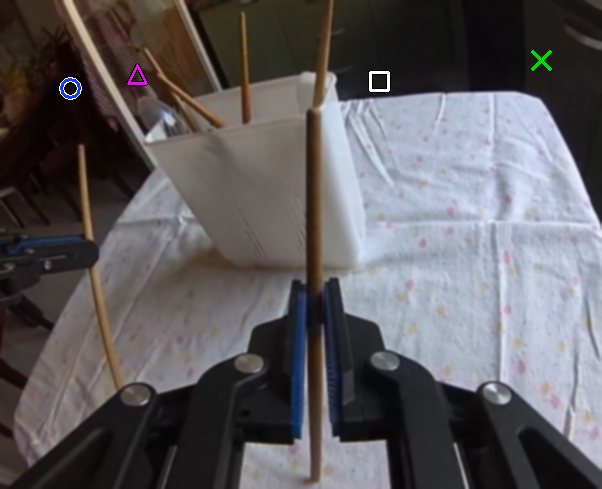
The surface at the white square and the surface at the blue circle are 1.64 m apart.
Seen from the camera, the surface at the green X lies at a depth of 0.70 m.
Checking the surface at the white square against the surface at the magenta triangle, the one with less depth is the surface at the magenta triangle.
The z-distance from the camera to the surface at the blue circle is 1.37 m.
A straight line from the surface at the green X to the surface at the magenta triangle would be 1.37 m long.
